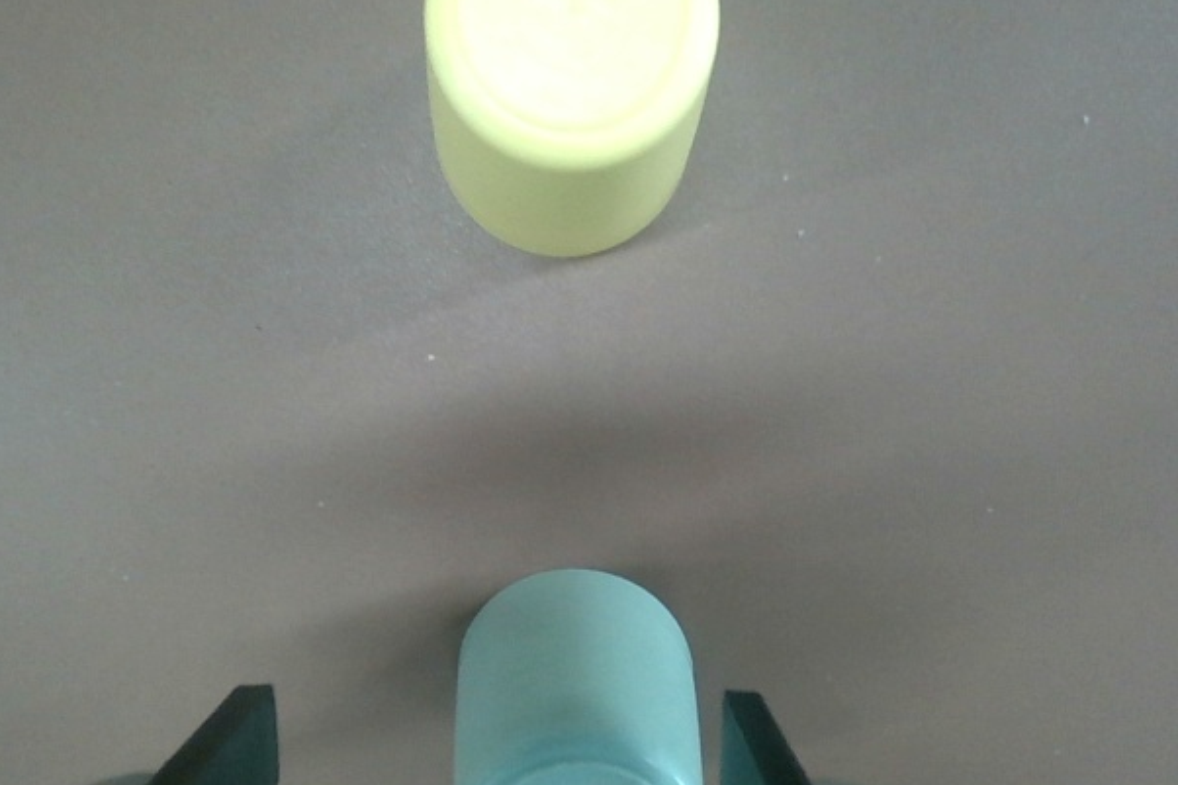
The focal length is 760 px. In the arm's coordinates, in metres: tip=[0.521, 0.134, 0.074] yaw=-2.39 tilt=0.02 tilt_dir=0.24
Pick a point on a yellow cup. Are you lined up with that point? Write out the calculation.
Yellow cup: at (566, 67)
Where the gripper would land: (517, 641)
Error right in the picture ≈ 0.014 m
Error up in the picture ≈ 0.131 m
Picture right, in the arm's axes = (cos(yaw), sin(yaw)) = (cos(-2.39), sin(-2.39)) = (-0.731, -0.683)
Picture up, in the arm's axes = (-sin(yaw), cos(yaw)) = (0.683, -0.731)
Move = error right × picture right + error up × picture up = 0.014 × (-0.731, -0.683) + 0.131 × (0.683, -0.731) = (0.079, -0.105) m
Target = tip + move = (0.521, 0.134) + (0.079, -0.105) = (0.600, 0.029) m
Distance to move = √(0.079² + (-0.105)²) = 0.131 m
Lined up (within 0.02 m)? 0.131 ≥ 0.02, so no
